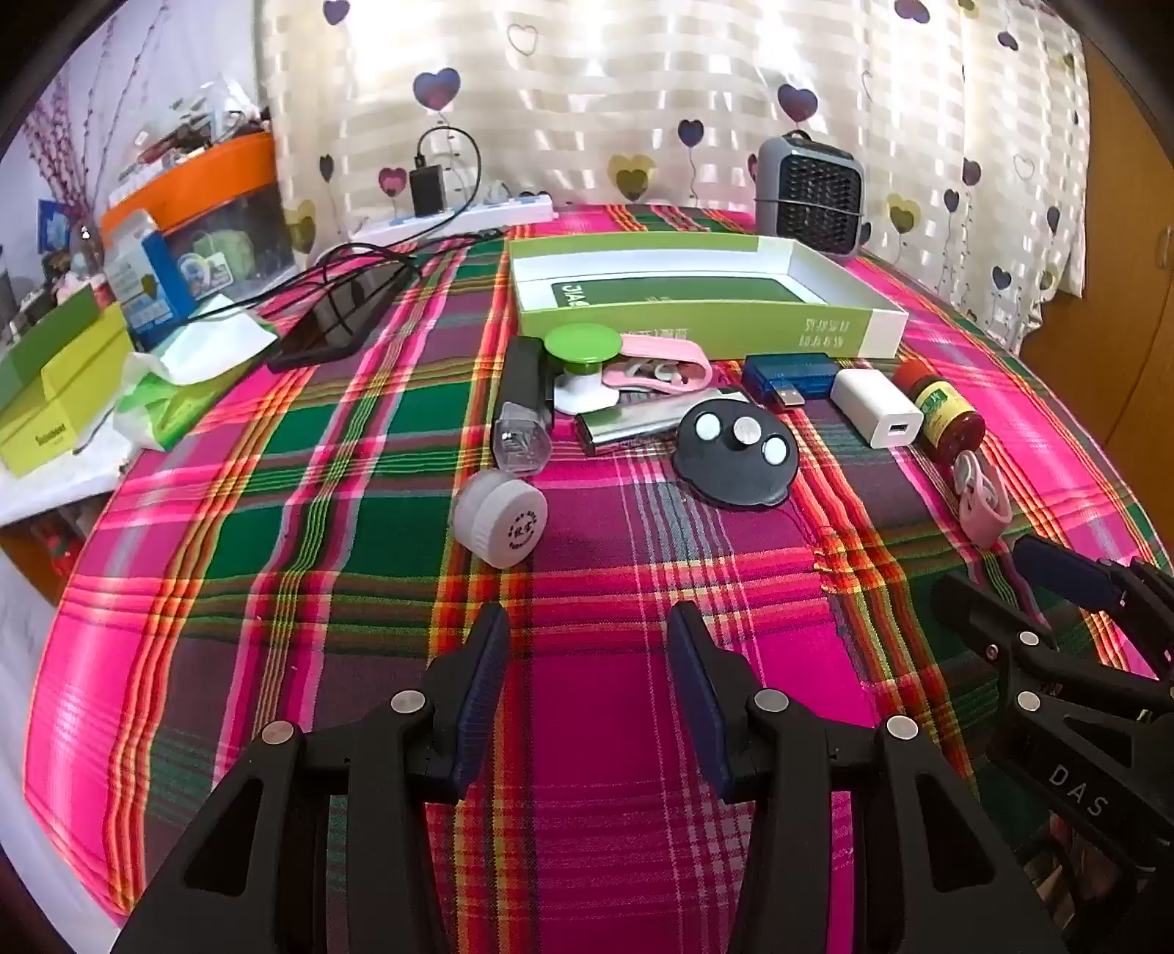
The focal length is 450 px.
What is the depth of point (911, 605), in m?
0.12
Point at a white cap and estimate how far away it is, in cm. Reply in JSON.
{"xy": [499, 514], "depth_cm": 12.5}
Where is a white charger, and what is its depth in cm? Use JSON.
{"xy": [886, 419], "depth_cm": 16.8}
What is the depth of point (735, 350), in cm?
22.0
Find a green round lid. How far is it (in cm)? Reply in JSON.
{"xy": [572, 343], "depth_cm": 18.3}
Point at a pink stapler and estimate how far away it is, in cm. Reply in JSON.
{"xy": [670, 365], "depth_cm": 20.3}
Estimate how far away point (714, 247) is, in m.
0.31
